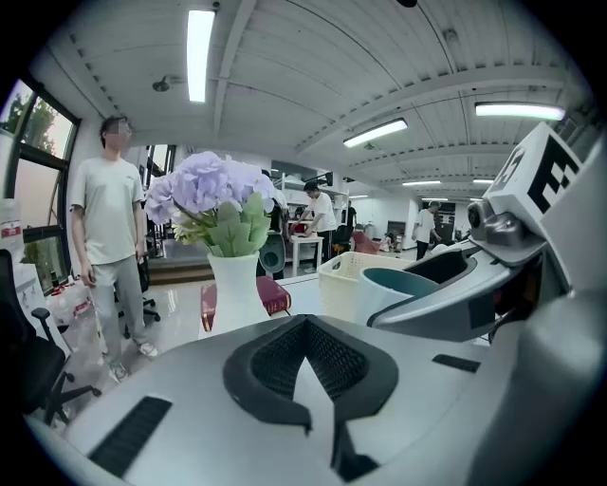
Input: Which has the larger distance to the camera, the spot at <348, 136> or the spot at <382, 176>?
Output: The spot at <382, 176>.
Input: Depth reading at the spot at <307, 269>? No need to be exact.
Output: Approximately 9 ft.
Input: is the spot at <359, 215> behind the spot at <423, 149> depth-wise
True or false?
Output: True.
